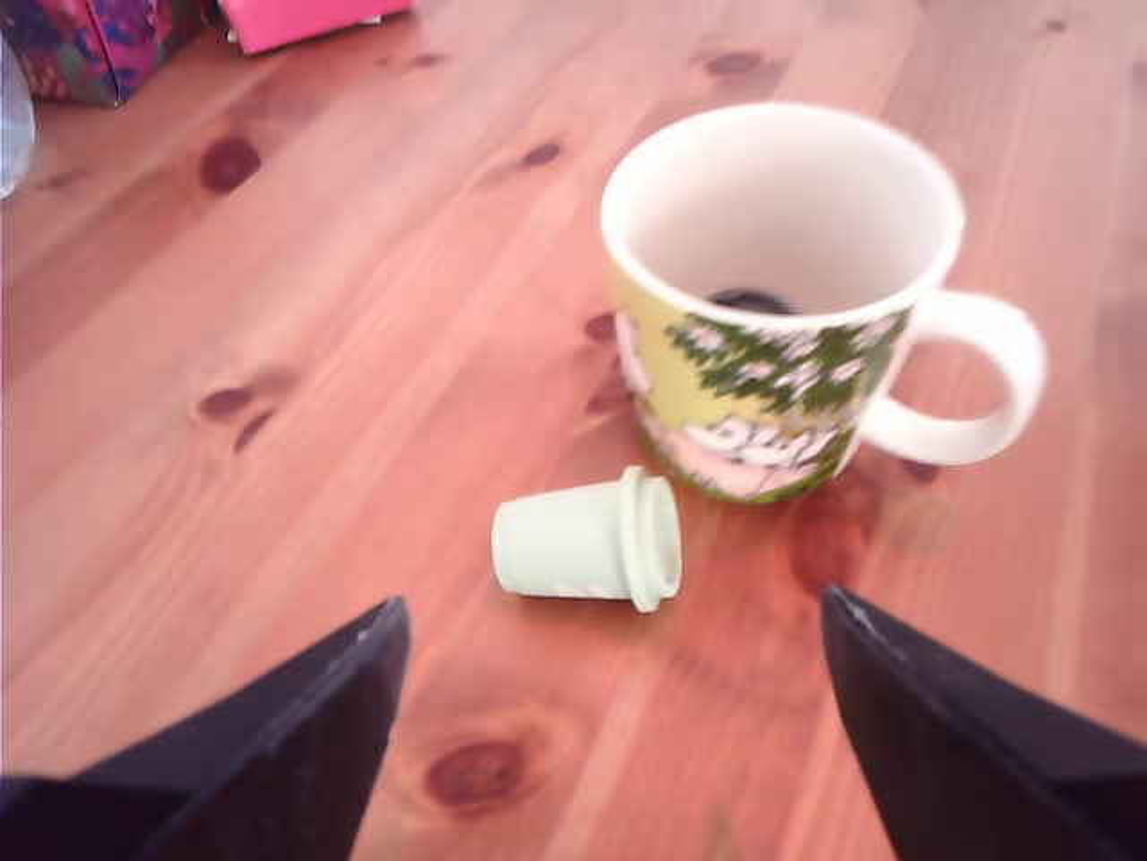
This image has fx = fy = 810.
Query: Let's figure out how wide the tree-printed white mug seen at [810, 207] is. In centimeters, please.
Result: 7.6 cm
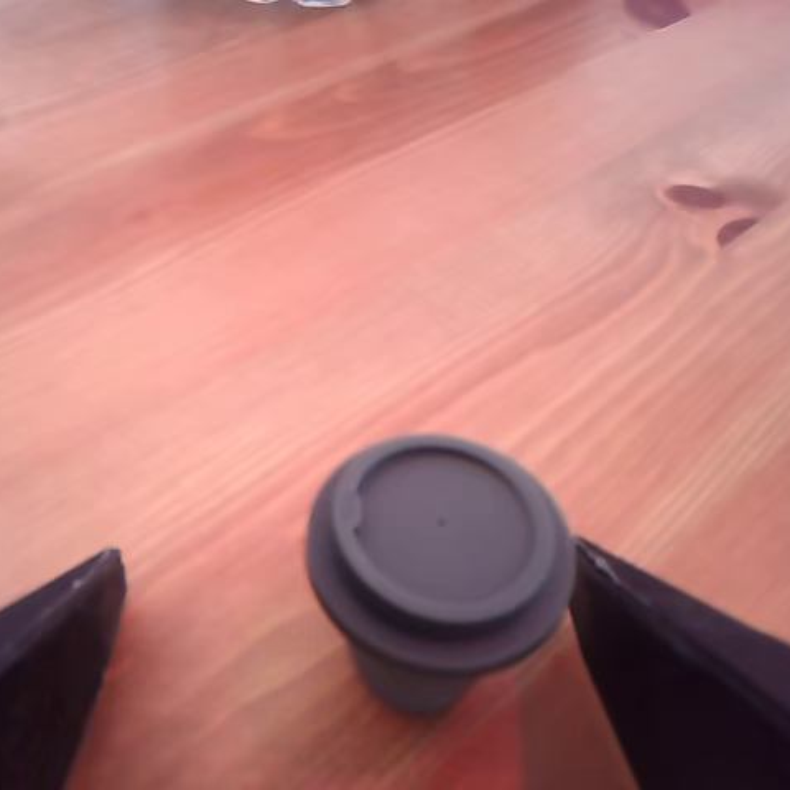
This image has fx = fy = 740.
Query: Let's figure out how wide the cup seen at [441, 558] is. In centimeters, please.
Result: 3.4 cm
